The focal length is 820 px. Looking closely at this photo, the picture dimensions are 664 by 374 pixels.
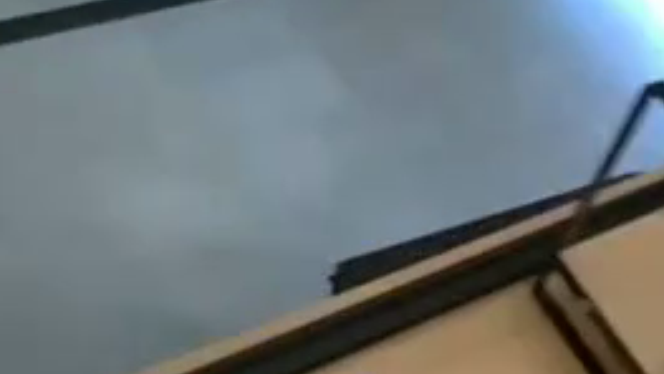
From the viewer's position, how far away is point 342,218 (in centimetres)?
152.6

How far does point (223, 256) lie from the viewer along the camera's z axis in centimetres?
144.1

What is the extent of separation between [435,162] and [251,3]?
554 millimetres

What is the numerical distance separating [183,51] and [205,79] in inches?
3.38

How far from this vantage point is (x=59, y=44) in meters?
1.708

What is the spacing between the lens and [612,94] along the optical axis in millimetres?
1886

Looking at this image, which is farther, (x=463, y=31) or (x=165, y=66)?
(x=463, y=31)

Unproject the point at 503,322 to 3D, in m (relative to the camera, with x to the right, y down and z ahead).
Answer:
(0.103, 0.081, 0.477)

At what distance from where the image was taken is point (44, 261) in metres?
1.397

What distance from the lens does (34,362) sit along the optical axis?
128.2 cm

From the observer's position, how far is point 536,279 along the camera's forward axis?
494 mm

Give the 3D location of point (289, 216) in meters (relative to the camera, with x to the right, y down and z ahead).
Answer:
(-0.073, 0.055, 1.514)

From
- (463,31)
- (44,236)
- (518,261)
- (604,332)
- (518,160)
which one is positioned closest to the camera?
(604,332)

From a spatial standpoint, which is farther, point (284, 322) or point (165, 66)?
point (165, 66)

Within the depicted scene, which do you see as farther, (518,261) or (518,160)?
(518,160)

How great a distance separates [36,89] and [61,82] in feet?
0.154

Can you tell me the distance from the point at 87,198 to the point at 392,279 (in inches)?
43.40

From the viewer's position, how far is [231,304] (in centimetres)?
138.3

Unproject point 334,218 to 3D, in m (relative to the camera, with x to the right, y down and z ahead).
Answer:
(0.009, 0.060, 1.525)

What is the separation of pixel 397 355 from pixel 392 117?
50.49 inches

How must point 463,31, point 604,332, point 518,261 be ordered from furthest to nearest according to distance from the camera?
point 463,31
point 518,261
point 604,332

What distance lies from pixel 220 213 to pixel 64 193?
26.3 cm

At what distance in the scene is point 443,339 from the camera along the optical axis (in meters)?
0.466
